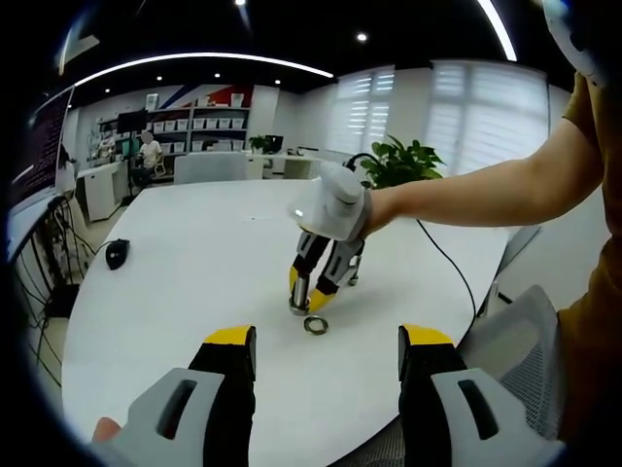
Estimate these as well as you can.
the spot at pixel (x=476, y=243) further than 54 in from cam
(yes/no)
no

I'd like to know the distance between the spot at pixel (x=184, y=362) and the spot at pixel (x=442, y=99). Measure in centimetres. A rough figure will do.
roughly 313 cm

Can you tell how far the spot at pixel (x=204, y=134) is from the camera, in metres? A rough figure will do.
roughly 3.30 m

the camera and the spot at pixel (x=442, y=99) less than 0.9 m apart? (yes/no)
no

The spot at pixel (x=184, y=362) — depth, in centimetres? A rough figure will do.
roughly 17 cm

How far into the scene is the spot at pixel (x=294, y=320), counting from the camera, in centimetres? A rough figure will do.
roughly 28 cm

